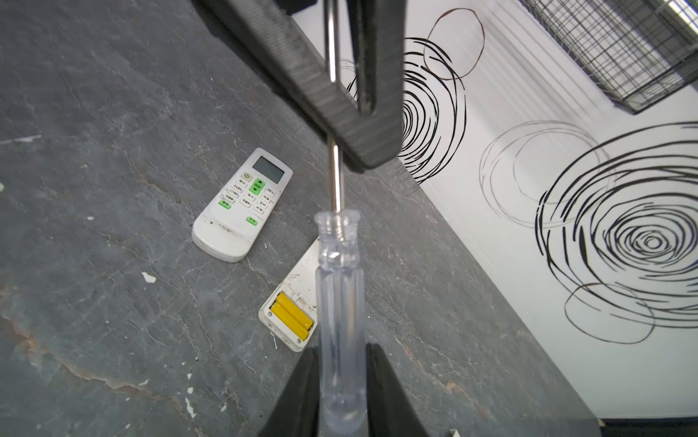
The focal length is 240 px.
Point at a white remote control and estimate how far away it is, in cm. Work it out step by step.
Position in the image: (226, 228)
Endpoints: (220, 191), (265, 221)
Apparent span = sqrt((265 - 220)^2 + (221 - 191)^2) = 54 px
Actual span: about 5.5 cm
Distance from the camera = focal length * actual span / apparent span = 240 * 5.5 / 54 = 24.4 cm
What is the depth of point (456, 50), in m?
0.502
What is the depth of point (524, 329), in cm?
51.0
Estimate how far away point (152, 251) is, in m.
0.210
